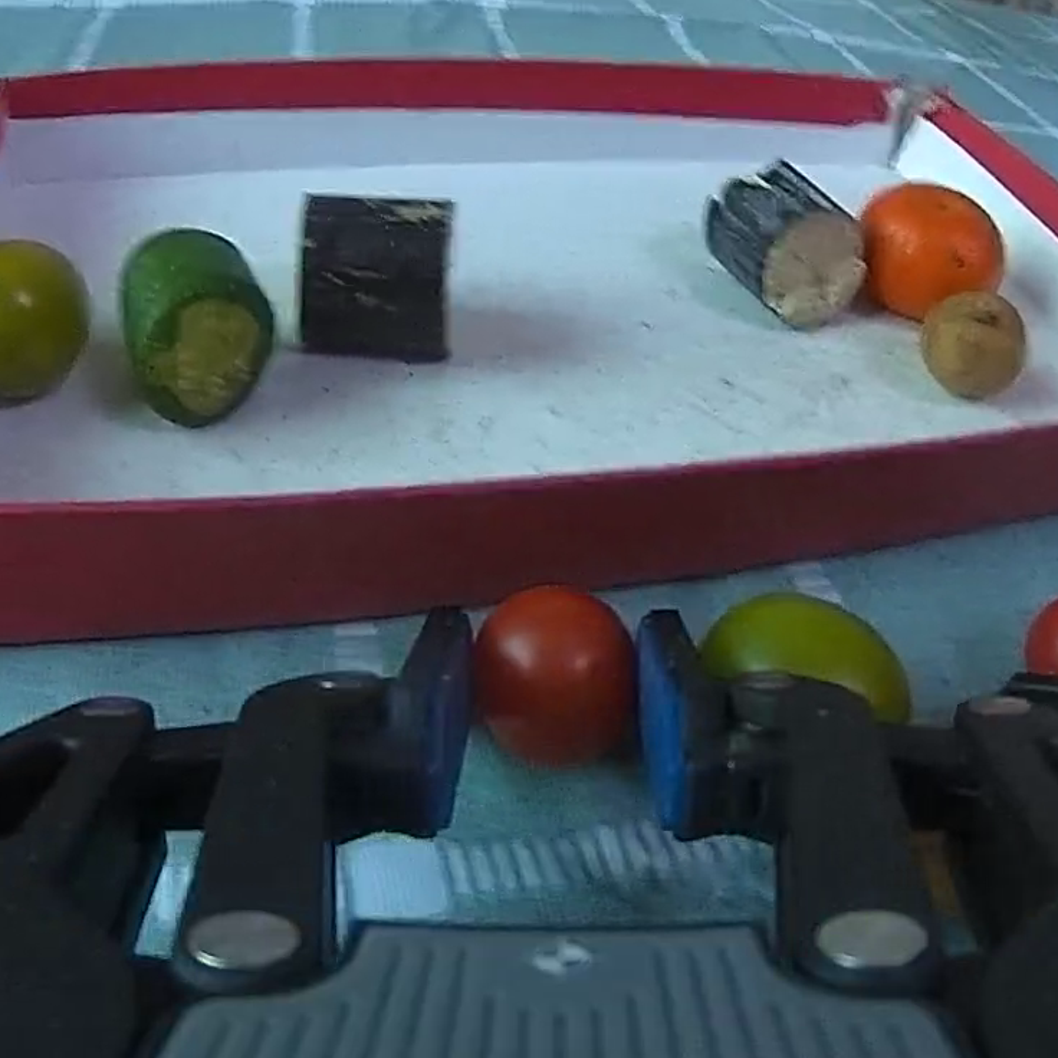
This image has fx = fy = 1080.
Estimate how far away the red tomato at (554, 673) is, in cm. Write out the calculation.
True size ≈ 2.5 cm
Endpoints: (554, 587), (554, 765)
Size in pixels = 765 - 587 = 178 px
Depth = focal length × true size / size in pixels = 1080 × 2.5 / 178 = 15.2 cm
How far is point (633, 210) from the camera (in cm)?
32.6
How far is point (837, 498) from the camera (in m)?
0.20
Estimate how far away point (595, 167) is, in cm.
34.6
